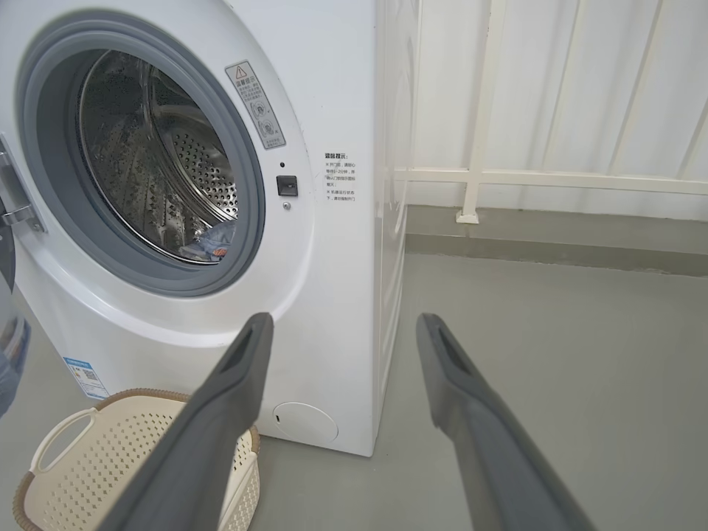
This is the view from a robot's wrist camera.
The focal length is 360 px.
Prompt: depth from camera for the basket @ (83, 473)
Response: 0.483m.

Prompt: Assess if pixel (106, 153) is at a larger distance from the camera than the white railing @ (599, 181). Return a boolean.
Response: False

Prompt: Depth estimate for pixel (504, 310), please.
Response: 0.905m.

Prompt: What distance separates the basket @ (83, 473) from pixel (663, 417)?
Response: 0.922m.

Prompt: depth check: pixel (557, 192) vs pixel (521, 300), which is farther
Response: Pixel (557, 192).

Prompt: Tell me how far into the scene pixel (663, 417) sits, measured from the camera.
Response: 0.630m.

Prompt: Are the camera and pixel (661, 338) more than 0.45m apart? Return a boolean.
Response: True

